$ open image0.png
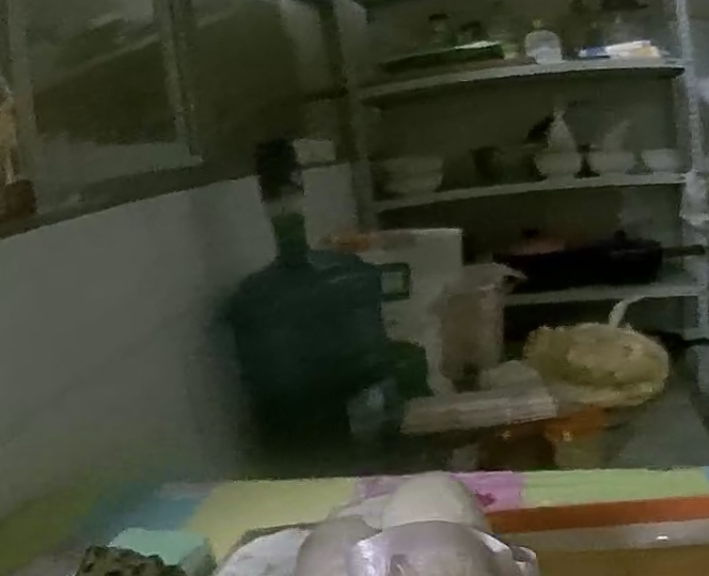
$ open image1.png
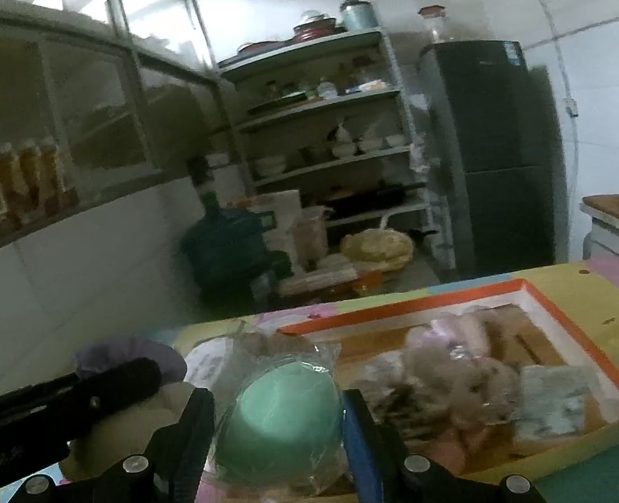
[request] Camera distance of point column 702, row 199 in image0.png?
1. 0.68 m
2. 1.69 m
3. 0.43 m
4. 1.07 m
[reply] 2
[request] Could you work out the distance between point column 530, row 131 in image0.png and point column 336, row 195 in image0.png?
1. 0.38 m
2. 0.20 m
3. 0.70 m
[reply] 3
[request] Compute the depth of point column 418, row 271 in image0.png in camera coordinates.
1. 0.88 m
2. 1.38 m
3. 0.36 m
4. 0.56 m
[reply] 2
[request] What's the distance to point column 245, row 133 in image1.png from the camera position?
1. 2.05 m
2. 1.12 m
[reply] 1
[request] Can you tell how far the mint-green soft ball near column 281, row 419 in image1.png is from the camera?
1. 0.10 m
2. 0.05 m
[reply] 1
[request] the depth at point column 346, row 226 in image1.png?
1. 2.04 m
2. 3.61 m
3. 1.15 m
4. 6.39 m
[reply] 1
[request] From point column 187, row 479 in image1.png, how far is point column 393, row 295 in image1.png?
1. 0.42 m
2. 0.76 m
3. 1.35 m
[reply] 1
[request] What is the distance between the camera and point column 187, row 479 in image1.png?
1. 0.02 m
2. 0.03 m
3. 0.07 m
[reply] 3
